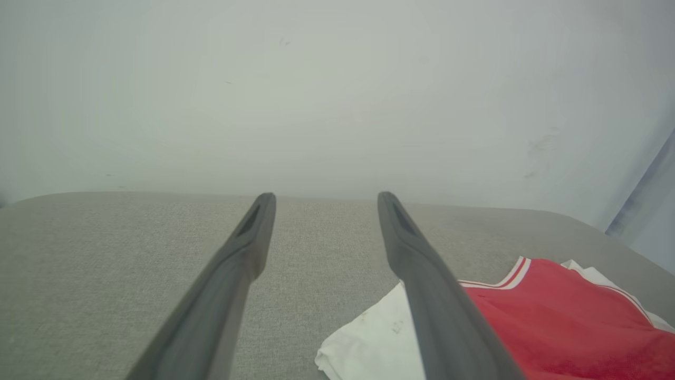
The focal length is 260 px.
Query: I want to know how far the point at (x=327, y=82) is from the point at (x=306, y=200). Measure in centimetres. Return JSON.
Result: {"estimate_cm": 26.6}
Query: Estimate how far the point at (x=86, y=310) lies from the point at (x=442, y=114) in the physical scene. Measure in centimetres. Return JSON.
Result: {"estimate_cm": 69.0}
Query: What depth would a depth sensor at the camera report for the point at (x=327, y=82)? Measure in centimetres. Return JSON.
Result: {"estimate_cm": 55.3}
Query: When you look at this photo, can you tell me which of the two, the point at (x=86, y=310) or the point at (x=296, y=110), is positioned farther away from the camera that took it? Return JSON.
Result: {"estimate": "point at (x=296, y=110)"}
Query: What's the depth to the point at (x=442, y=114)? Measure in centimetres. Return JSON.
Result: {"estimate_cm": 63.1}
